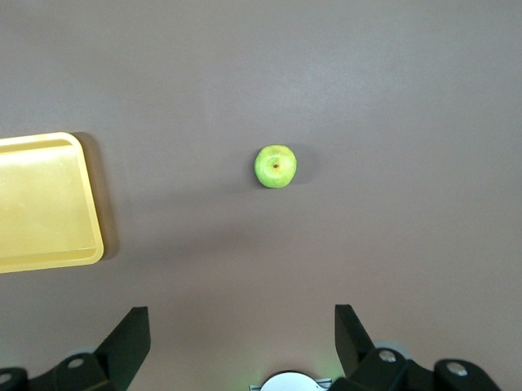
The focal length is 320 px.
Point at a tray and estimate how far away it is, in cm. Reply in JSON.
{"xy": [46, 199], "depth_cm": 63.2}
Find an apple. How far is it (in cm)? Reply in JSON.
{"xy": [275, 166], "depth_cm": 54.8}
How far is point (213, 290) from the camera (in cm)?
66.8
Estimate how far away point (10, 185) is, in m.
0.627
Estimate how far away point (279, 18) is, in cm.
55.8
